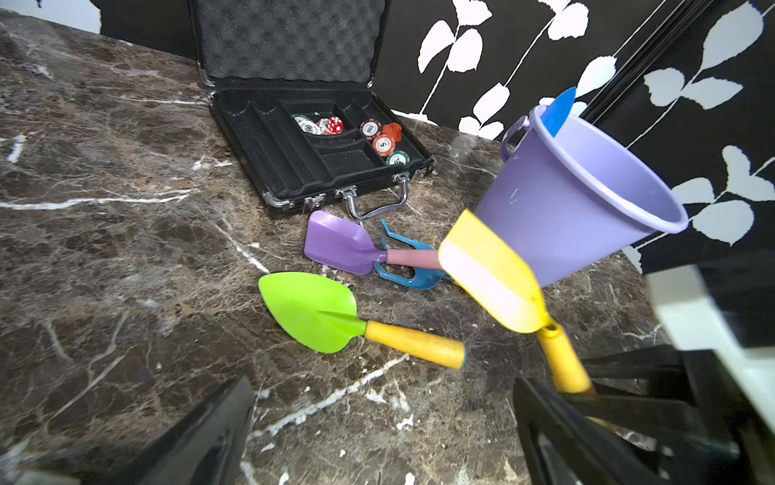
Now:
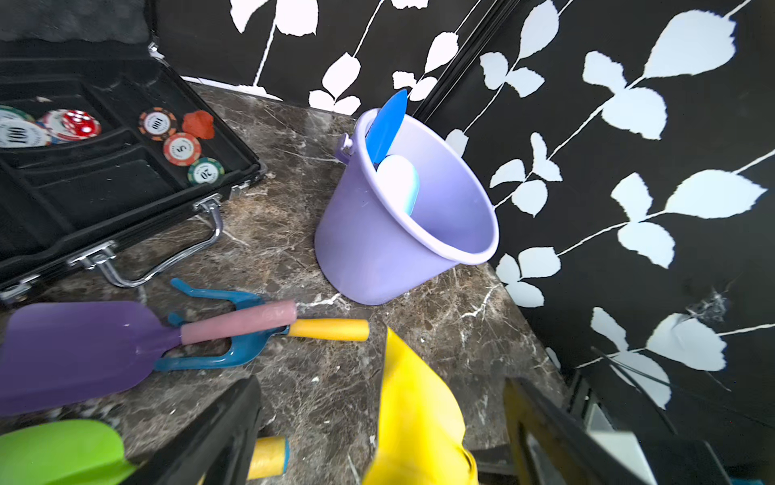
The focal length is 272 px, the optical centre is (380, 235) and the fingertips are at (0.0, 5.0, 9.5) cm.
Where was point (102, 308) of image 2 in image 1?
[347, 223]
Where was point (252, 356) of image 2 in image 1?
[429, 286]
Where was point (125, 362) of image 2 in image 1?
[356, 261]
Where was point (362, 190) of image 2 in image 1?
[536, 160]
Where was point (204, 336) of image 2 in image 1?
[401, 260]
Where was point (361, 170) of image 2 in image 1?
[538, 139]
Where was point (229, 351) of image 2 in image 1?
[412, 278]
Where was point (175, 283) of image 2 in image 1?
[383, 223]
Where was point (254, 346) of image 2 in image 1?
[429, 281]
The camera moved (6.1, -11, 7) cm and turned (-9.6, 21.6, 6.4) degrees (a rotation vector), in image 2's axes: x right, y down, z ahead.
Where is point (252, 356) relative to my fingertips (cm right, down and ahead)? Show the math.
Same point in image 1: (429, 286)
Lens distortion: small
Corrected for the turn = (429, 286) rotated by (9.6, -21.6, -6.4) degrees = (328, 240)
Disparity in y = 240 − 356 = -116 px
Pixels from centre = 240 − 235 = 5 px
Depth = (focal length × move down − pixels from centre × move ahead) / disparity = (272 × (-11) − 5 × 7) / (-116) = (-2992 − 35) / (-116) = -3027 / (-116) = 26.1 cm
Right of the camera ≈ -12.2 cm
Down from the camera ≈ 10.8 cm
From the fingertips = (right, down, depth) − fingertips = (-12.2, 10.8, 26.1) − (0.0, 5.0, 9.5) = (-12.2, 5.8, 16.6) cm
Would closing now pinch that exact spot? no
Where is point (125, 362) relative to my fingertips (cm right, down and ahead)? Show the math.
Same point in image 1: (356, 261)
Lens distortion: small
Corrected for the turn = (356, 261) rotated by (9.6, -21.6, -6.4) degrees = (245, 224)
Disparity in y = 224 − 362 = -138 px
Pixels from centre = 224 − 235 = -11 px
Depth = (focal length × move down − pixels from centre × move ahead) / disparity = (272 × (-11) − (-11) × 7) / (-138) = (-2992 − (-77)) / (-138) = -2915 / (-138) = 21.1 cm
Right of the camera ≈ -19.8 cm
Down from the camera ≈ 9.3 cm
From the fingertips = (right, down, depth) − fingertips = (-19.8, 9.3, 21.1) − (0.0, 5.0, 9.5) = (-19.8, 4.3, 11.6) cm
Would closing now pinch that exact spot? no
